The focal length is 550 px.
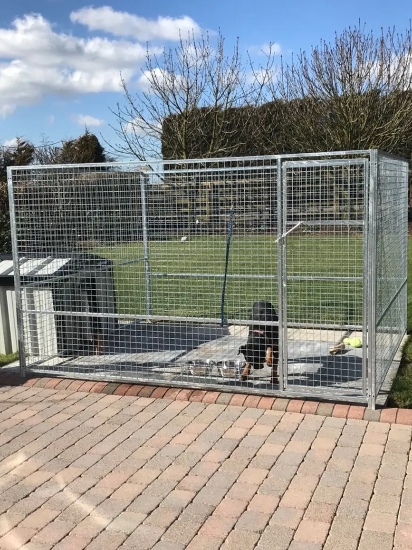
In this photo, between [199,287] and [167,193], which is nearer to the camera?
[167,193]

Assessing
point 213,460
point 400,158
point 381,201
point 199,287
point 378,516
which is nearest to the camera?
point 378,516

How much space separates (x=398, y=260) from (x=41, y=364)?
12.6ft

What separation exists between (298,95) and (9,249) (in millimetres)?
12764

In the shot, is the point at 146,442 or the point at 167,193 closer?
the point at 146,442

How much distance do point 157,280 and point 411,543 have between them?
684cm

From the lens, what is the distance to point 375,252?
4.07 metres

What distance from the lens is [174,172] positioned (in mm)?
5043

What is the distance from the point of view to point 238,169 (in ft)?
14.9

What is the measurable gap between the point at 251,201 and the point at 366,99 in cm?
1355

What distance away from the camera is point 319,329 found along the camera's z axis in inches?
268

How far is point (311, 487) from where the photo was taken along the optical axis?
10.4 ft

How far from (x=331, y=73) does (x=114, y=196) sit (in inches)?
563

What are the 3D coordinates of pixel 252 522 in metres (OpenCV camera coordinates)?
(0.24, 1.29, 2.85)

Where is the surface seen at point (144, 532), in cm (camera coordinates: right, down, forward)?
(-31, 131, 279)

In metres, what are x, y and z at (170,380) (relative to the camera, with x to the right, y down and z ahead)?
(-0.32, 0.96, 4.96)

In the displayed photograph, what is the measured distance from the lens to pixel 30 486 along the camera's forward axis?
10.8 ft

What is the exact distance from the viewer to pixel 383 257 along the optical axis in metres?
4.58

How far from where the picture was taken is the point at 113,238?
6.43 meters

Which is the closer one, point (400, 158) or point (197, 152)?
point (400, 158)

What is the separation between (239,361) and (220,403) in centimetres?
61

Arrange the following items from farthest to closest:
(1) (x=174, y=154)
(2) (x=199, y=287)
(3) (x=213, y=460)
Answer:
(1) (x=174, y=154)
(2) (x=199, y=287)
(3) (x=213, y=460)

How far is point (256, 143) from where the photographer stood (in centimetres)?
1953
